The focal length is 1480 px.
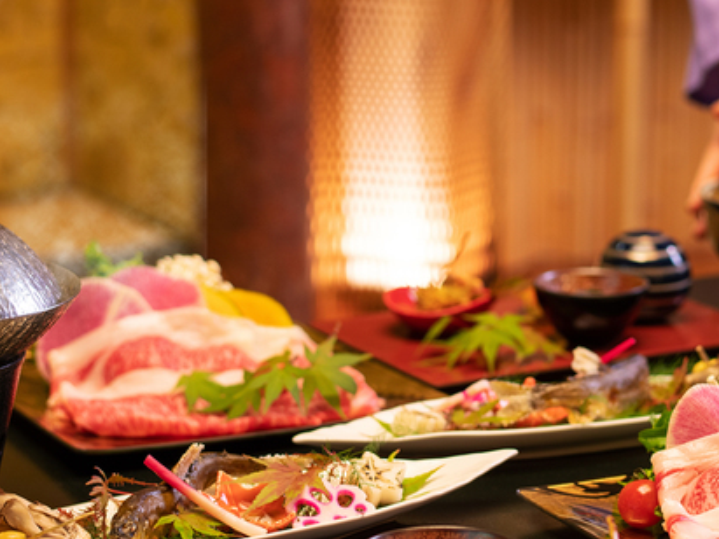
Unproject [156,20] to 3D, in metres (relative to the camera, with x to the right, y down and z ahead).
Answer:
(-0.54, -0.67, 4.04)

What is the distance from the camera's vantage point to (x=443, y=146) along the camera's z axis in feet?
13.3

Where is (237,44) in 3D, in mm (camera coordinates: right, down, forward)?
(-279, -516, 3434)

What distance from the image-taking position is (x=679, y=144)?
16.0ft

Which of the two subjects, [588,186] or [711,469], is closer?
[711,469]

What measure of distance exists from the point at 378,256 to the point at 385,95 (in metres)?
0.44

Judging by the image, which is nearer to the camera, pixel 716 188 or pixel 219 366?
pixel 219 366

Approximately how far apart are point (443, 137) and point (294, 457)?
2.90 metres

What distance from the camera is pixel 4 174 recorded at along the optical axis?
174 inches

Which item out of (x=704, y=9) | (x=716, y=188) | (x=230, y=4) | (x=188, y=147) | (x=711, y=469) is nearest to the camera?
(x=711, y=469)

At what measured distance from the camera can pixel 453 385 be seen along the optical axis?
155 cm

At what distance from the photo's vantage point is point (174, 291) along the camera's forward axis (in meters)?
1.61

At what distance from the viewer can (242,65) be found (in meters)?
3.44

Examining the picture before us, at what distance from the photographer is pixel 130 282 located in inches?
63.5

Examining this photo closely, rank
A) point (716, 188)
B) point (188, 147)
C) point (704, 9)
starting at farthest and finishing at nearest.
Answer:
1. point (188, 147)
2. point (704, 9)
3. point (716, 188)

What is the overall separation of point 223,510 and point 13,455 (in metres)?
0.37

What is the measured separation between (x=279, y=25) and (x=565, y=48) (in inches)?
55.5

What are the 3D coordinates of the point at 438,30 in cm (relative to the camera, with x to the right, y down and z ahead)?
(21, -64, 397)

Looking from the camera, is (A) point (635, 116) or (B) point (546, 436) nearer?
(B) point (546, 436)

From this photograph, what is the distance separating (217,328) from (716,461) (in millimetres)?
608

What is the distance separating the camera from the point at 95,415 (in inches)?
54.3

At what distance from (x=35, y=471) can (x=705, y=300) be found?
99 centimetres

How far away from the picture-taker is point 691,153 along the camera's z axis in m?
4.89
